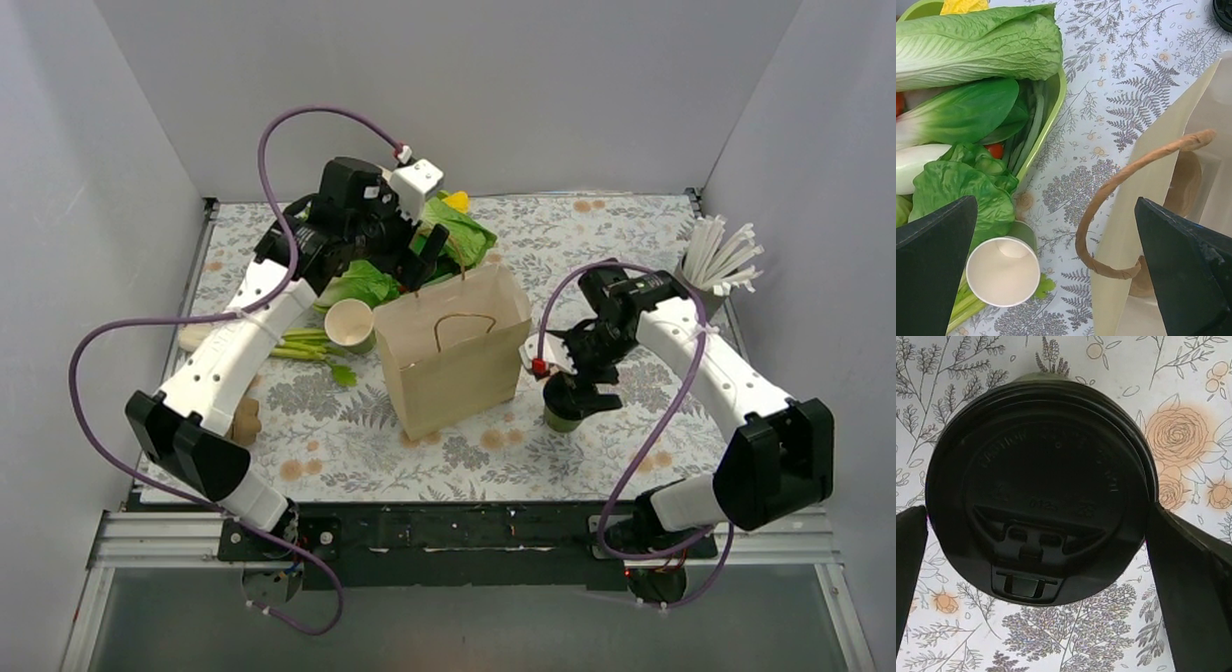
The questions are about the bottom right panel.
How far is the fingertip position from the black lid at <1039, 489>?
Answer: 1.3 cm.
